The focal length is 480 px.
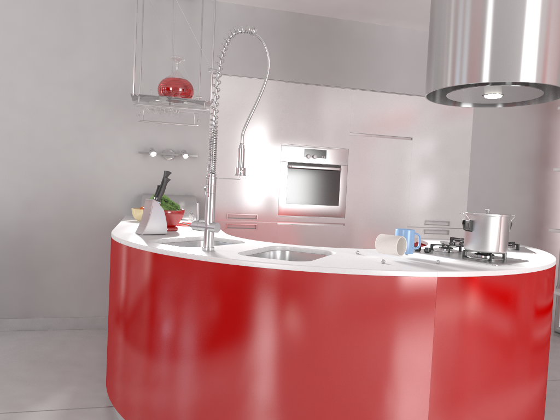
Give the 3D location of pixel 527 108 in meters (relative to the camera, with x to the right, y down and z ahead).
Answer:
(2.34, -0.96, 4.59)

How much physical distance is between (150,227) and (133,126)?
5.12 ft

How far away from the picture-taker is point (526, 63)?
2.06 metres

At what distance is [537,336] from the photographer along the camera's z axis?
80.0 inches

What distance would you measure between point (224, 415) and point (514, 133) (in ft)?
13.0

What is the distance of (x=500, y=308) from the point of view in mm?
1844

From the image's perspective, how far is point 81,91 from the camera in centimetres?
363

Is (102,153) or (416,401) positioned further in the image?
(102,153)

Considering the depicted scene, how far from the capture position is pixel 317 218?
4.14 metres

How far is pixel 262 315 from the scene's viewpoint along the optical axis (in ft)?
5.70

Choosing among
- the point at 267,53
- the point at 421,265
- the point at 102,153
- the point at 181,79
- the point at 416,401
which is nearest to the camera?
the point at 416,401

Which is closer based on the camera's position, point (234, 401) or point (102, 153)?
point (234, 401)

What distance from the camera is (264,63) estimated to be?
3.95 metres

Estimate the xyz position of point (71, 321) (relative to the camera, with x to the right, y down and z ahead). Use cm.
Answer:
(-158, 85, 368)

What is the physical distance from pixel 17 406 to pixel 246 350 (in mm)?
1432

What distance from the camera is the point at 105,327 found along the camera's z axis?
3.74 meters

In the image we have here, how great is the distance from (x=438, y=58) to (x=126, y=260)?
1.71m

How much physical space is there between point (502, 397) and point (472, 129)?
10.2 feet

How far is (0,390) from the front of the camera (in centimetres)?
258

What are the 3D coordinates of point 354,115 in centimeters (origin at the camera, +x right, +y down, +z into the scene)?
(64, -81, 416)

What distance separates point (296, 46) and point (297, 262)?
2714 millimetres

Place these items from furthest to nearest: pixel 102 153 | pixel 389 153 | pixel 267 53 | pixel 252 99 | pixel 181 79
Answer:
pixel 389 153
pixel 252 99
pixel 102 153
pixel 181 79
pixel 267 53

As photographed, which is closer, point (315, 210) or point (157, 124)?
point (157, 124)
